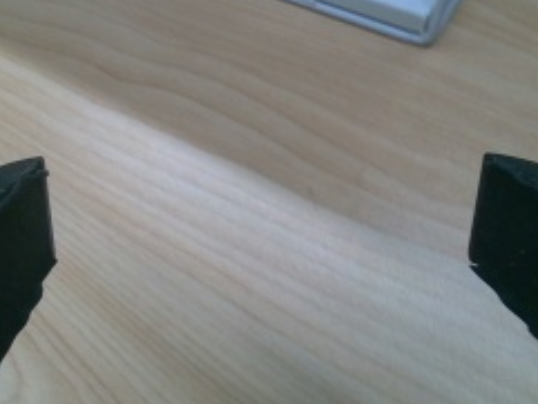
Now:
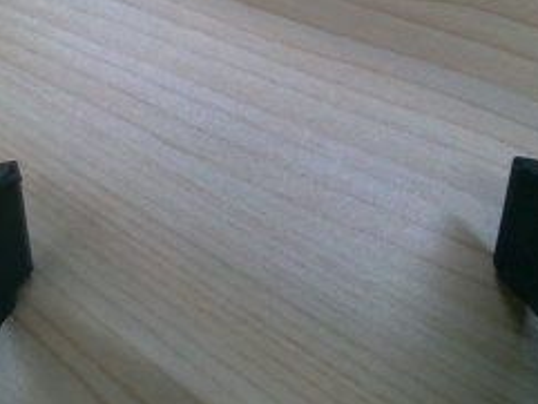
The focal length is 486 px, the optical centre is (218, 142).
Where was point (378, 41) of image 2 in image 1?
[415, 238]
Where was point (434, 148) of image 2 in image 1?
[459, 334]
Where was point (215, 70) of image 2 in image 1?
[289, 257]
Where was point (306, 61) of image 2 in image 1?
[359, 253]
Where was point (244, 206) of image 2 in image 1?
[311, 374]
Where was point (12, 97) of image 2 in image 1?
[140, 271]
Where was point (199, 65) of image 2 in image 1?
[277, 253]
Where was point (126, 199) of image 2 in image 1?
[223, 362]
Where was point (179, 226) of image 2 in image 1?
[263, 387]
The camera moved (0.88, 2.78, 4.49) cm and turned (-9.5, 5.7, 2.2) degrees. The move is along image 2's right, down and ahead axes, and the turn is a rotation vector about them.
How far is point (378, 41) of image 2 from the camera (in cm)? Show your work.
In image 1: (415, 238)
Lens distortion: small
Corrected for the turn = (415, 238) rotated by (9.5, -5.7, -2.2) degrees = (360, 148)
Shift in y = 148 - 41 = 107 px
Pixels from centre = 148 - 142 = 6 px
Depth = (focal length * move down - pixels from centre * move ahead) / shift = (486 * 2.78 - 6 * 4.49) / 107 = (1351.08 - 26.94) / 107 = 1324.14 / 107 = 12.4 cm
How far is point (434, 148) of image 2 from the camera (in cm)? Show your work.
In image 1: (459, 334)
Lens distortion: small
Corrected for the turn = (459, 334) rotated by (9.5, -5.7, -2.2) degrees = (397, 232)
Shift in y = 232 - 148 = 84 px
Pixels from centre = 232 - 142 = 90 px
Depth = (focal length * move down - pixels from centre * move ahead) / shift = (486 * 2.78 - 90 * 4.49) / 84 = (1351.08 - 404.1) / 84 = 946.98 / 84 = 11.3 cm
